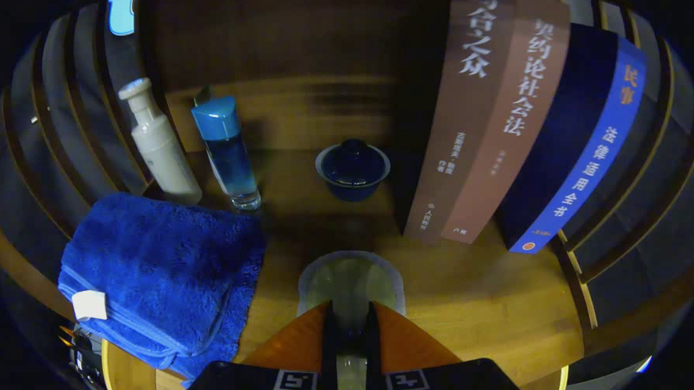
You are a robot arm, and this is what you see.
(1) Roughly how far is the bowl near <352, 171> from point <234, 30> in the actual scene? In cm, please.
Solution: 24.1cm
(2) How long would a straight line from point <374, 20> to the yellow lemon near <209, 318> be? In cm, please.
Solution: I can't find the yellow lemon in this picture.
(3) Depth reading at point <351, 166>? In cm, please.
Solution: 25.0cm
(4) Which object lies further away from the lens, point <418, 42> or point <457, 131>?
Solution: point <418, 42>
